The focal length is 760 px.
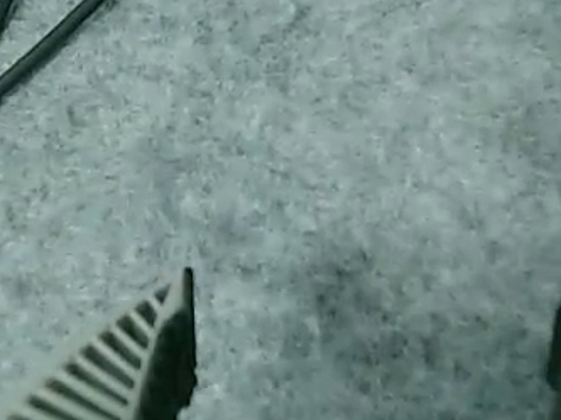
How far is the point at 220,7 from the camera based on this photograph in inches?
6.66

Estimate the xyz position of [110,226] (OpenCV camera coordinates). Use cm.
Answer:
(-3.6, 0.4, 16.0)

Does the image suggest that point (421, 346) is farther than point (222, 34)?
No

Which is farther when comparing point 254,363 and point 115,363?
point 254,363

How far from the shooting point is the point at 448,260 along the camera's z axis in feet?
0.49

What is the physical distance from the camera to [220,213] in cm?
15.8

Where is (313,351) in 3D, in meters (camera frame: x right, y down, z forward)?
(0.006, 0.027, 0.149)

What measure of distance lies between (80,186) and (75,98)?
0.02 metres

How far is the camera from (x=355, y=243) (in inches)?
6.01

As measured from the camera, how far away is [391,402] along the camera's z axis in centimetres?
14.5

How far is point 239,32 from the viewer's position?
0.17m

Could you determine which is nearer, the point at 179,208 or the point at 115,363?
the point at 115,363

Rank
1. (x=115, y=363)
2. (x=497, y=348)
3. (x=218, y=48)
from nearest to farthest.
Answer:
(x=115, y=363), (x=497, y=348), (x=218, y=48)

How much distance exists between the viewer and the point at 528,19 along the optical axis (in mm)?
159

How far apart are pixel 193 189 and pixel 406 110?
4.8 centimetres

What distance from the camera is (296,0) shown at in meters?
0.17

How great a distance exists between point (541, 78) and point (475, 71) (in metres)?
0.01

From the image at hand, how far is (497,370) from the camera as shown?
0.473ft

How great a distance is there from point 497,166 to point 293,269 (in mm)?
46

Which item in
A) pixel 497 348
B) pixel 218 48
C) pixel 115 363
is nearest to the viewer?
pixel 115 363

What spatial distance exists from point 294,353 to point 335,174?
0.121 feet

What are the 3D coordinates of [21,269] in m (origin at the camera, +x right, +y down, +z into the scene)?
(-0.054, 0.012, 0.160)

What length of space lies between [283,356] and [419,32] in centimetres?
7.4
